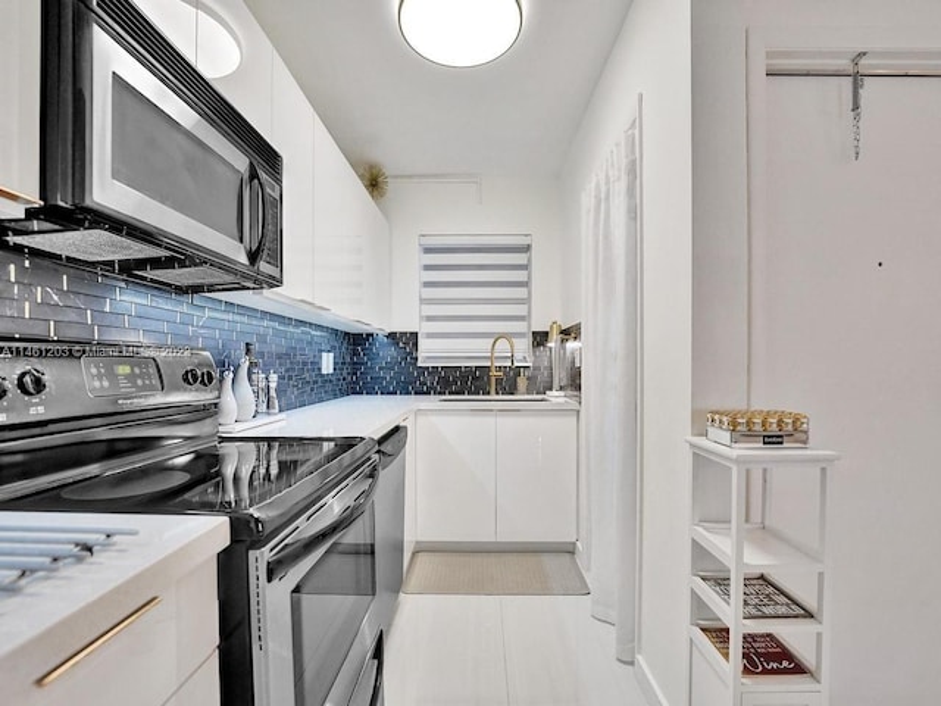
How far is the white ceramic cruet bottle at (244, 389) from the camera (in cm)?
201.0
